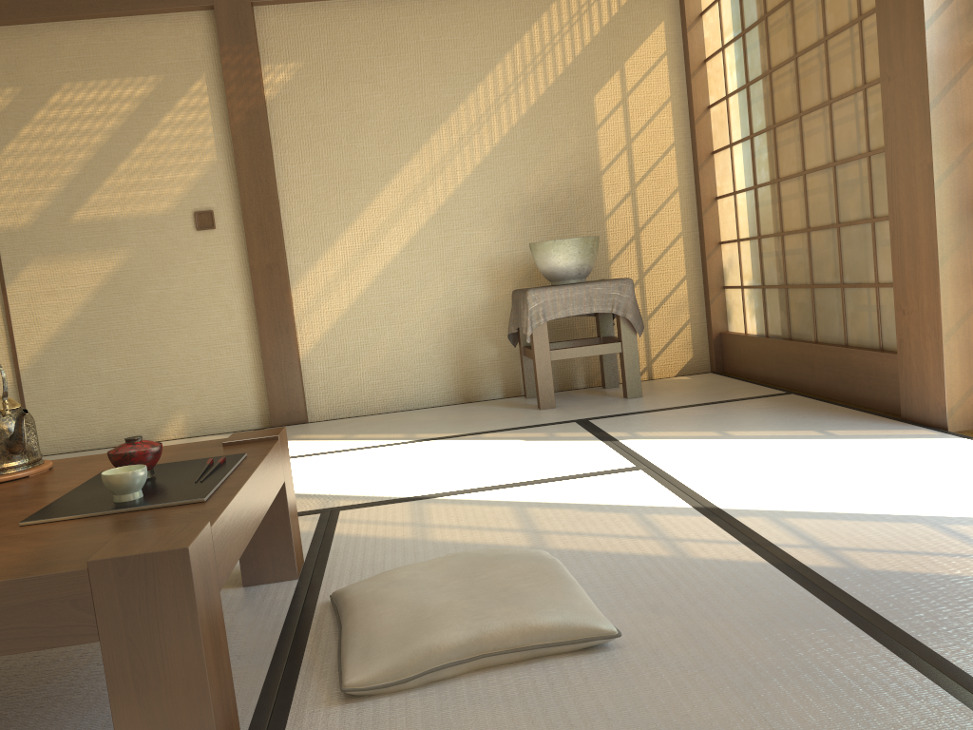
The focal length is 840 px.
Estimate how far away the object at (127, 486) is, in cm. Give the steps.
Edge pixels: (101, 477), (147, 477)
Actual span ≈ 8.0 cm
Span in pixels = 147 - 101 = 46 px
Distance from the camera = focal length · actual span / span in pixels = 840 · 8.0 / 46 = 146.1 cm
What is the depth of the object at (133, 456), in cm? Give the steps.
Edge pixels: (108, 451), (154, 466)
Actual span ≈ 9.5 cm
Span in pixels = √((154 - 108)² + (466 - 451)²) = 48 px
Distance from the camera = focal length · actual span / span in pixels = 840 · 9.5 / 48 = 166.2 cm
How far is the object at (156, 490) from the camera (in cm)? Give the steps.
Edge pixels: (20, 525), (245, 455)
Actual span ≈ 44.5 cm
Span in pixels = √((245 - 20)² + (525 - 455)²) = 236 px
Distance from the camera = focal length · actual span / span in pixels = 840 · 44.5 / 236 = 158.4 cm
